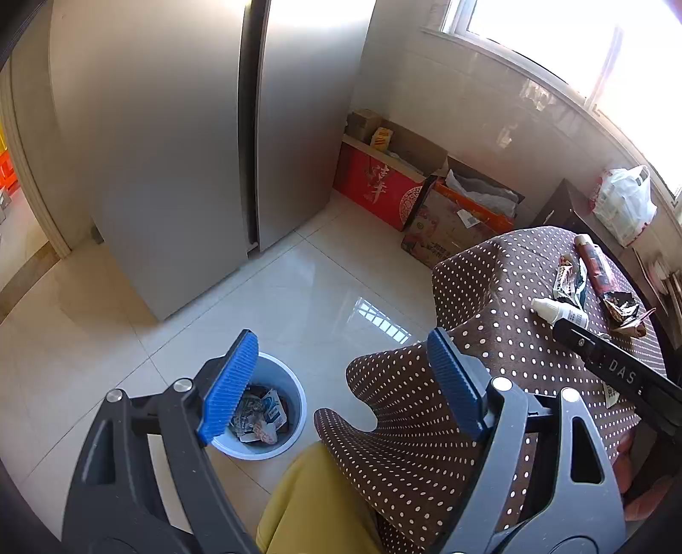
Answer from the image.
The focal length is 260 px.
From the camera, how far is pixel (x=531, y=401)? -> 6.3 centimeters.
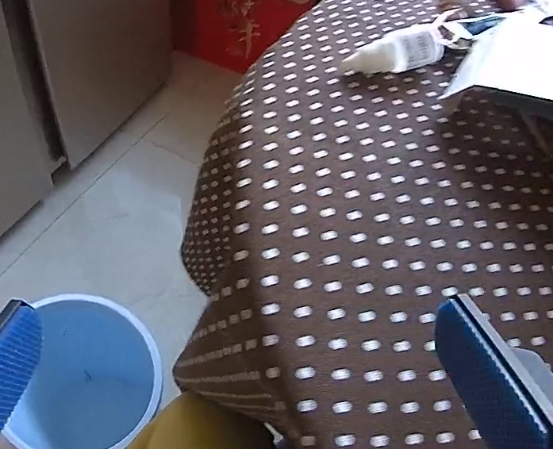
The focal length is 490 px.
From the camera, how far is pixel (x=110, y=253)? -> 99.0 centimeters.
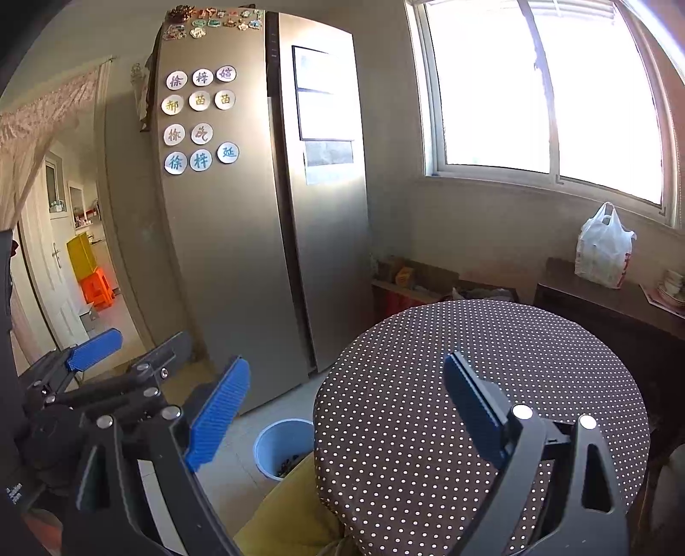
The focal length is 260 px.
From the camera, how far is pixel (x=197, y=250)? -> 76.5 centimeters.
